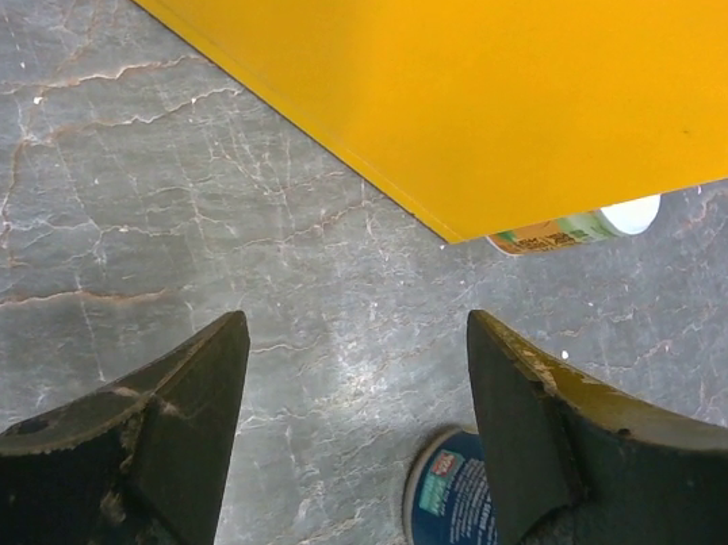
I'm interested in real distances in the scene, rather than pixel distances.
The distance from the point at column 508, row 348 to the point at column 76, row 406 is 82 mm.
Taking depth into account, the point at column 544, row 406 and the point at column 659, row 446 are 31 mm apart.
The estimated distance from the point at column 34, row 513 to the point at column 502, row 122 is 207 mm.
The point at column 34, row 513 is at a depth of 54 mm.
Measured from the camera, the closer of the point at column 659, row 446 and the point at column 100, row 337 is the point at column 659, row 446.
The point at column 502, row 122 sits 218 mm from the camera.
